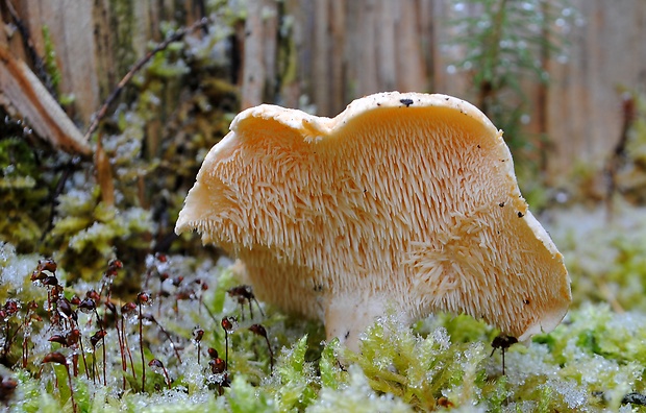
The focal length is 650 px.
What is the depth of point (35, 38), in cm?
15.8
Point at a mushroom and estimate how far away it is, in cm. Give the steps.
Location: (378, 217)
Endpoints: (197, 176), (560, 258)
Size in the image = sqrt((560 - 197)^2 + (258 - 176)^2) = 372 px
Real size: about 7.2 cm
Depth = focal length * real size / size in the image = 650 * 7.2 / 372 = 12.6 cm
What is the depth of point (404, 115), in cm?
11.7
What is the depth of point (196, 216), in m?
0.125
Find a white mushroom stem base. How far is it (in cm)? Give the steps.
Location: (357, 316)
Endpoints: (325, 324), (402, 311)
Size in the image = sqrt((402 - 325)^2 + (324 - 311)^2) = 78 px
Real size: about 1.7 cm
Depth = focal length * real size / size in the image = 650 * 1.7 / 78 = 14.2 cm
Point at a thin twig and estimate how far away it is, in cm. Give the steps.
Location: (138, 69)
Endpoints: (83, 137), (206, 18)
Size in the image = sqrt((206 - 83)^2 + (137 - 18)^2) = 171 px
Real size: about 4.5 cm
Depth = focal length * real size / size in the image = 650 * 4.5 / 171 = 17.1 cm
